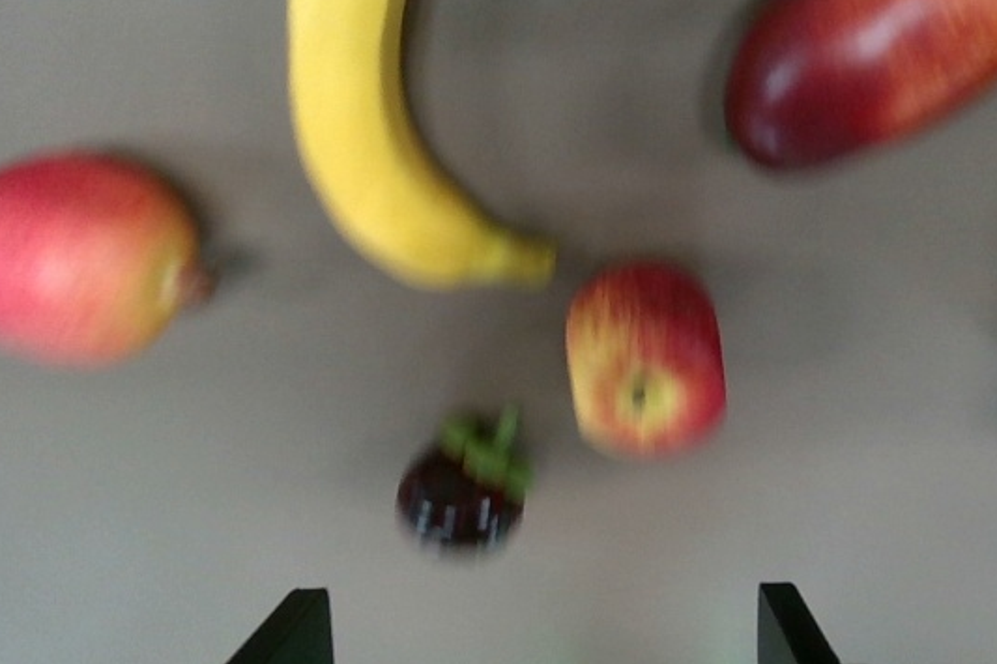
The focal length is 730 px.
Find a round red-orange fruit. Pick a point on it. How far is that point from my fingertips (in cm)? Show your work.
Where the fingertips would meet: pixel (549, 602), depth ~ 16.4 cm
Round red-orange fruit: pixel (83, 255), depth ~ 24.7 cm
Ahead = object depth - fingertip depth = 24.7 - 16.4 = 8.3 cm
Right of the fingertips ~ -16.6 cm
Down from the fingertips ~ -8.7 cm
Distance = sqrt(ahead**2 + right**2 + down**2) = sqrt(8.3**2 + (-16.6)**2 + (-8.7)**2) = 20.5 cm
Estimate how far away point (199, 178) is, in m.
0.29
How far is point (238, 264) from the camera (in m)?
0.32
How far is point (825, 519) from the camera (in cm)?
41.0
